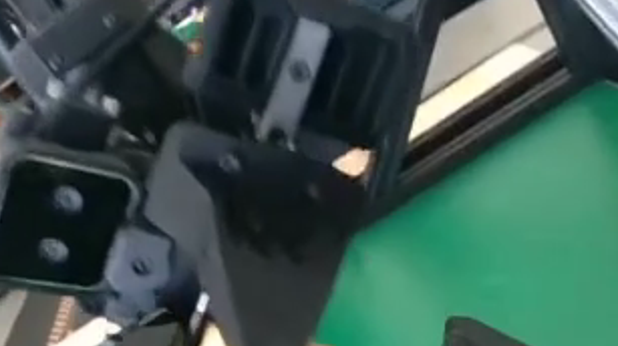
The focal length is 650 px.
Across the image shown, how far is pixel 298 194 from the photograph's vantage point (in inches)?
7.21

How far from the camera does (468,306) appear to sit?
457 mm

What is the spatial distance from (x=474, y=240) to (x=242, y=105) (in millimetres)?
357

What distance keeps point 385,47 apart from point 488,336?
0.386 ft

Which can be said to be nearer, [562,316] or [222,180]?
[222,180]

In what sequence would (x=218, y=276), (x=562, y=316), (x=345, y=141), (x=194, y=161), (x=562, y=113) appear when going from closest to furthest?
(x=218, y=276) < (x=194, y=161) < (x=345, y=141) < (x=562, y=316) < (x=562, y=113)

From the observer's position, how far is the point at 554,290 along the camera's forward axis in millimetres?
427

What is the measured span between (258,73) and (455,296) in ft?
1.072

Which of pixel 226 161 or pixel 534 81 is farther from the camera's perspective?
pixel 534 81

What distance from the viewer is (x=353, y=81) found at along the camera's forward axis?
0.653ft

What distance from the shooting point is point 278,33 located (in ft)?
0.623

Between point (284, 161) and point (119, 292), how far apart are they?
0.256 feet

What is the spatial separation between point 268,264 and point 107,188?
7.7 centimetres

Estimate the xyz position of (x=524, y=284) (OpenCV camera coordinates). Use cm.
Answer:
(14.4, 7.6, 44.6)

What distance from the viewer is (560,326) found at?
40.0cm

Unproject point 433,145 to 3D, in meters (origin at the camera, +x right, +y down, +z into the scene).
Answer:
(0.118, -0.025, 0.642)

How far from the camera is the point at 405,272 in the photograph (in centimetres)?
52.8

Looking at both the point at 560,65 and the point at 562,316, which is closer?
the point at 562,316

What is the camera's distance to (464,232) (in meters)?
0.529

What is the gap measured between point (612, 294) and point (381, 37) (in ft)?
0.932

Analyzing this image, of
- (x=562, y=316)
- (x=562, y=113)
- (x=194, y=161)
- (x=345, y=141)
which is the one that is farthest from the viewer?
(x=562, y=113)

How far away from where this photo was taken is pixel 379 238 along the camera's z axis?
591 mm

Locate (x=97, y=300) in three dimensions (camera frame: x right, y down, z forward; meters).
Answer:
(-0.074, 0.044, 0.219)
